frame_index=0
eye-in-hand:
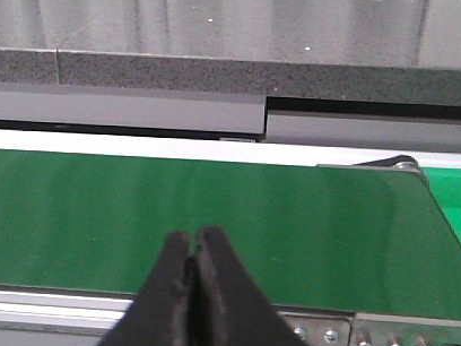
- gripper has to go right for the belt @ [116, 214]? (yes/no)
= No
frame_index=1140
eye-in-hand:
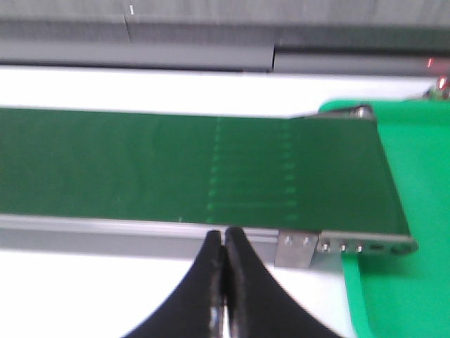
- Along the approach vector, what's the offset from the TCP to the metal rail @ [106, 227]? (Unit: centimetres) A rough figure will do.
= 17
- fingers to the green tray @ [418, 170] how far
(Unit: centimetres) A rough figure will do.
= 39
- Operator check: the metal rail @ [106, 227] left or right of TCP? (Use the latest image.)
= left
